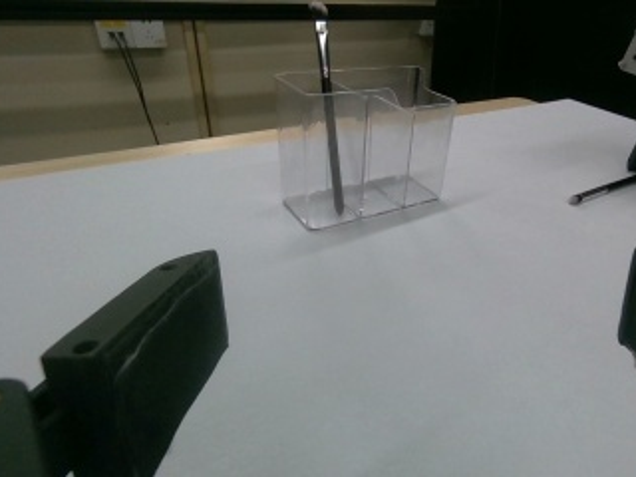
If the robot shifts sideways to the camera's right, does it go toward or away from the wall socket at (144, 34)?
Away from
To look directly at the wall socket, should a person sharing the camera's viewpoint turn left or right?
Left
